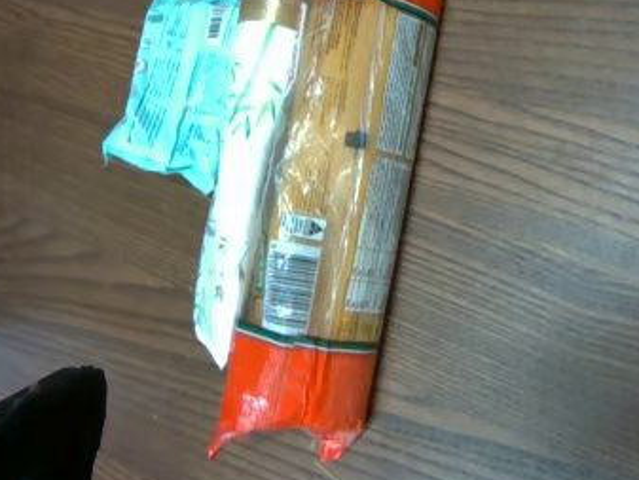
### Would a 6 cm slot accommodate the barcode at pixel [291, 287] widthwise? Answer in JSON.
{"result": true}

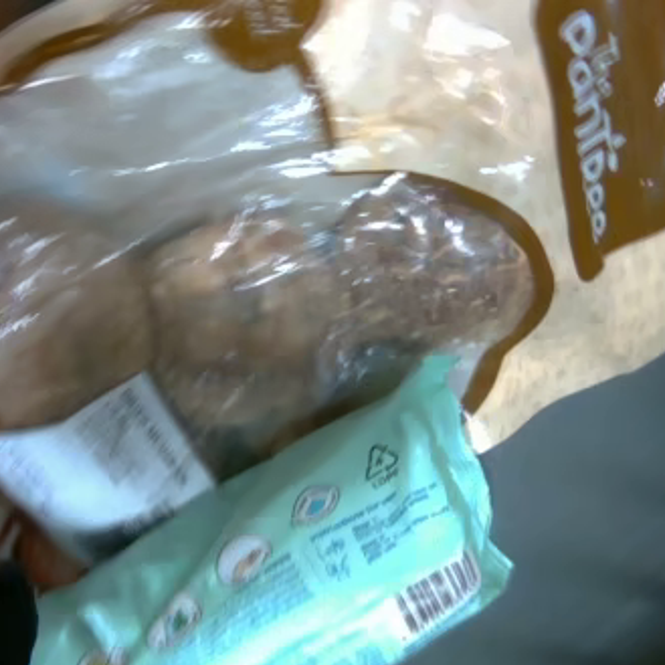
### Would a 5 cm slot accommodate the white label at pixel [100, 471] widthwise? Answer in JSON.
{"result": true}

